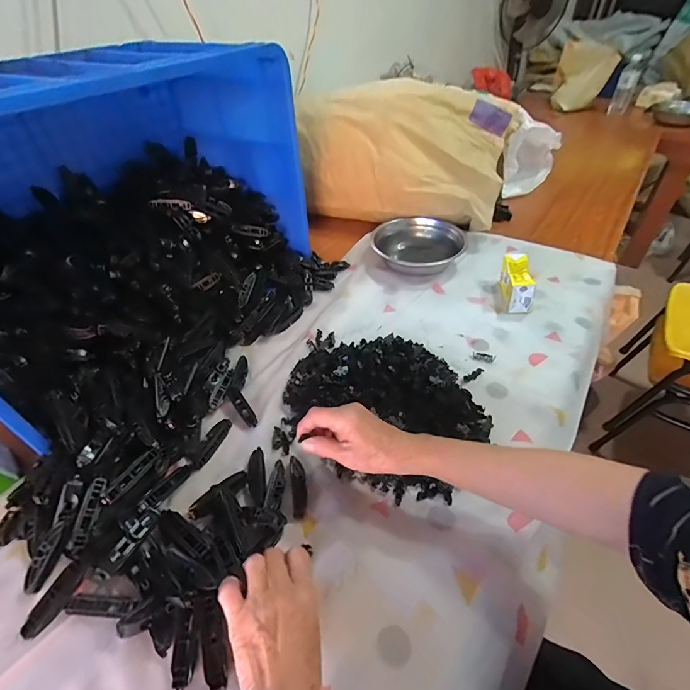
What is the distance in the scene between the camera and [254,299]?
2.347 ft

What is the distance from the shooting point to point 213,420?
57.8cm

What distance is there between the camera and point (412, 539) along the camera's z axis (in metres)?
0.419

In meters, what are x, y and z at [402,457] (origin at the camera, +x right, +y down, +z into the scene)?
(0.060, 0.117, 0.396)

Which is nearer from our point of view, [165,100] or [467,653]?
[467,653]

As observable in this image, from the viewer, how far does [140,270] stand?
61.6 cm

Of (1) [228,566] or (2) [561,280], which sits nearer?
(1) [228,566]

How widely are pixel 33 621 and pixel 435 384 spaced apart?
20.89 inches

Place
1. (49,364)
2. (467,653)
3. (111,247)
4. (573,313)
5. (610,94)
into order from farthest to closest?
(610,94) → (573,313) → (111,247) → (49,364) → (467,653)

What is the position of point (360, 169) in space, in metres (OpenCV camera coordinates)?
(0.035, -0.402, 0.865)

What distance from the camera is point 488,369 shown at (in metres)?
0.609

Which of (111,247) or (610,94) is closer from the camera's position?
(111,247)

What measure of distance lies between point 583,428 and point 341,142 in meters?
1.120

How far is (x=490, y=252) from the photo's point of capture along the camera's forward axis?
34.28 inches

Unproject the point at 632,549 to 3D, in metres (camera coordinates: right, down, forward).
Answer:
(0.244, 0.173, 0.321)

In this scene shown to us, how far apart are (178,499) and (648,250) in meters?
2.114

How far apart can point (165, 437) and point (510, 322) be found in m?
0.597

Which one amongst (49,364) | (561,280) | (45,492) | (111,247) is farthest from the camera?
(561,280)

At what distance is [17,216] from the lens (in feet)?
1.964

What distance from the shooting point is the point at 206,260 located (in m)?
0.719

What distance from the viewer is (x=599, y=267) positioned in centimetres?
77.4

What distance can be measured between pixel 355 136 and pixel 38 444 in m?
0.806

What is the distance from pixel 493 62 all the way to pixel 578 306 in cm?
189.2
